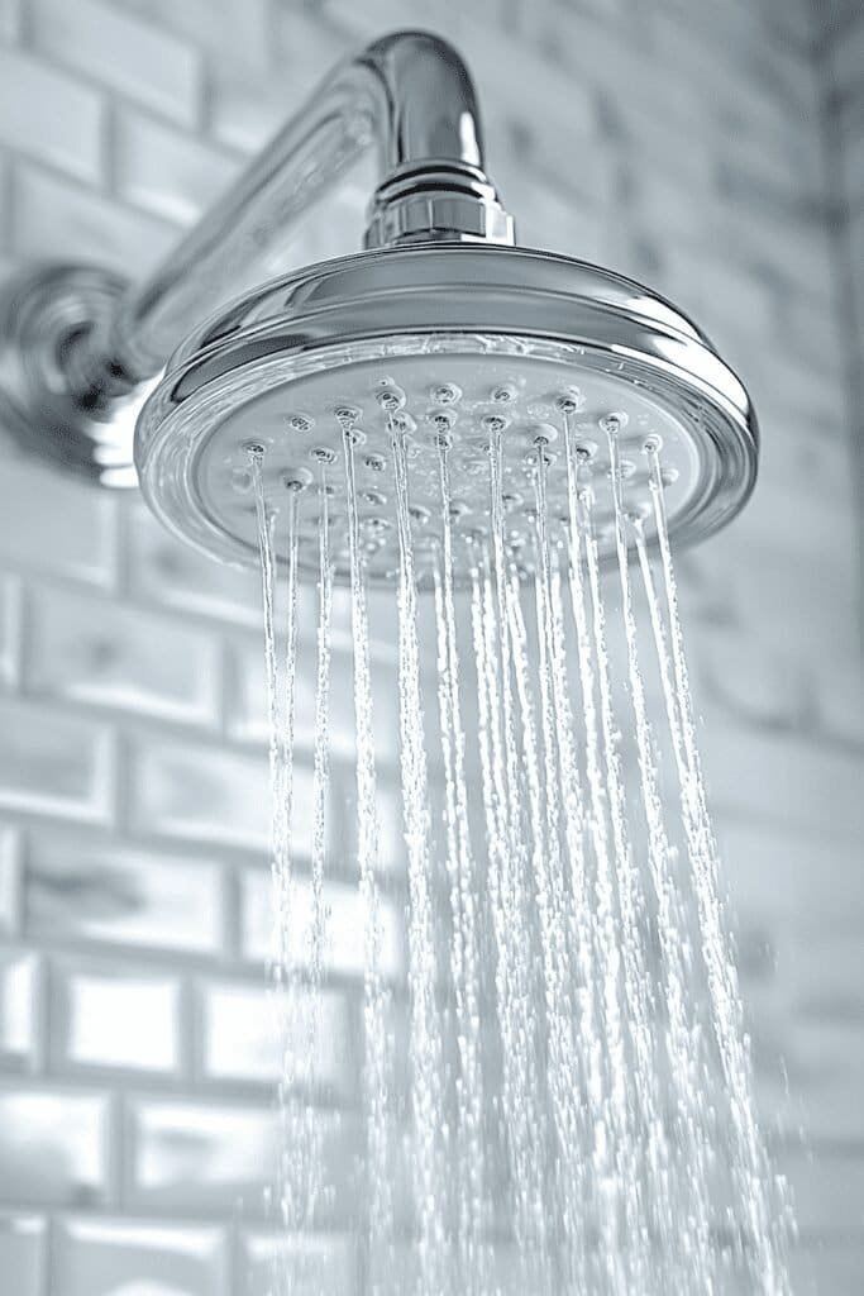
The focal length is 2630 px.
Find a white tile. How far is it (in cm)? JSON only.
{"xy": [223, 1156], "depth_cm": 88.6}
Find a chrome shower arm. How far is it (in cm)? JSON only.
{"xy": [311, 163], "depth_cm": 73.7}
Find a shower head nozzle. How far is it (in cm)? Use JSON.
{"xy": [442, 392], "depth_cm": 63.7}
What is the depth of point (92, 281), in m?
0.923
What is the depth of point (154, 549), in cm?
93.7
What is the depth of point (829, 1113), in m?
1.114
